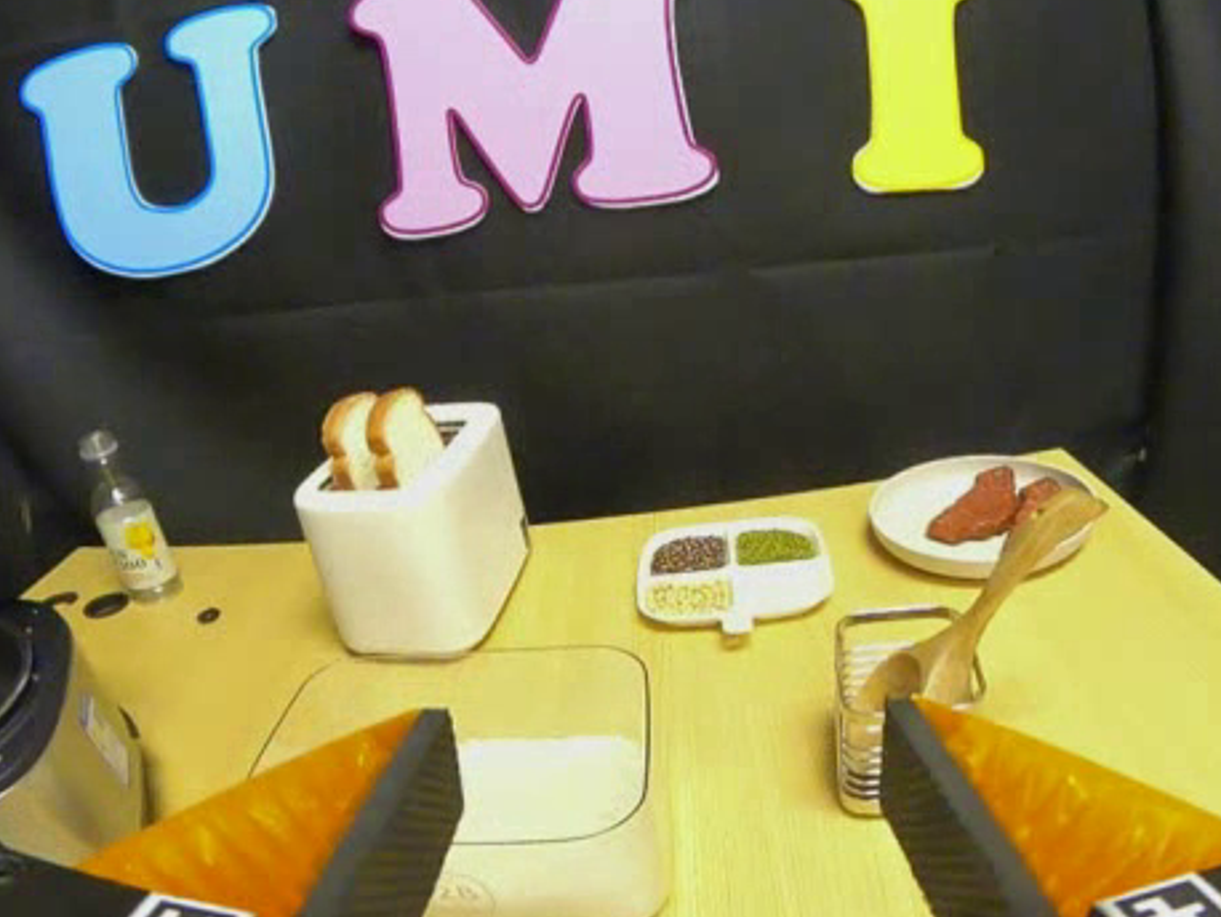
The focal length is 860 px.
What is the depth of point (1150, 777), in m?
0.363
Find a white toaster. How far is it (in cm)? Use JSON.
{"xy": [409, 550], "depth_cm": 58.7}
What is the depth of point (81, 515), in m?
0.864
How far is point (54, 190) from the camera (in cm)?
77.5
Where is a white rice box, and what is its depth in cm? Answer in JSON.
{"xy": [547, 814], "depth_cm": 41.8}
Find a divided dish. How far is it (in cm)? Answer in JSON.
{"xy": [737, 571], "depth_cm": 68.0}
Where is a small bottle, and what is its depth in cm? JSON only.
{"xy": [123, 521], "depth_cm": 69.6}
